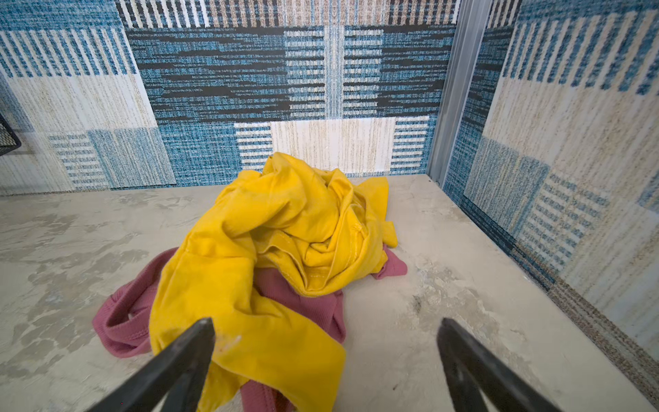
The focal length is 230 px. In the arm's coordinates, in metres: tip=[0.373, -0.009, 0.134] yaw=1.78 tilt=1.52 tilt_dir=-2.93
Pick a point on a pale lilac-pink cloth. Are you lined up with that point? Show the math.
Pale lilac-pink cloth: at (120, 322)
Going straight down, the gripper lands: below the image
Error right in the image: about -0.174 m
Error up in the image: about 0.068 m
Image right, in the arm's axes = (cos(yaw), sin(yaw)) = (cos(1.78), sin(1.78)) = (-0.208, 0.978)
Image up, in the arm's axes = (-sin(yaw), cos(yaw)) = (-0.978, -0.208)
Move = error right * image right + error up * image up = -0.174 * (-0.208, 0.978) + 0.068 * (-0.978, -0.208) = (-0.030, -0.184) m
Goal = tip + move = (0.373, -0.009) + (-0.030, -0.184) = (0.343, -0.193) m
Distance to move = sqrt((-0.030)^2 + (-0.184)^2) = 0.186 m
Lined up (within 0.02 m)? 0.186 >= 0.02, so no
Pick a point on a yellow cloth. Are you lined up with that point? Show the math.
Yellow cloth: at (291, 219)
Going straight down, the gripper lands: below the image
Error right in the image: about -0.024 m
Error up in the image: about 0.094 m
Image right, in the arm's axes = (cos(yaw), sin(yaw)) = (cos(1.78), sin(1.78)) = (-0.208, 0.978)
Image up, in the arm's axes = (-sin(yaw), cos(yaw)) = (-0.978, -0.208)
Move = error right * image right + error up * image up = -0.024 * (-0.208, 0.978) + 0.094 * (-0.978, -0.208) = (-0.087, -0.043) m
Goal = tip + move = (0.373, -0.009) + (-0.087, -0.043) = (0.286, -0.052) m
Distance to move = sqrt((-0.087)^2 + (-0.043)^2) = 0.097 m
Lined up (within 0.02 m)? 0.097 >= 0.02, so no
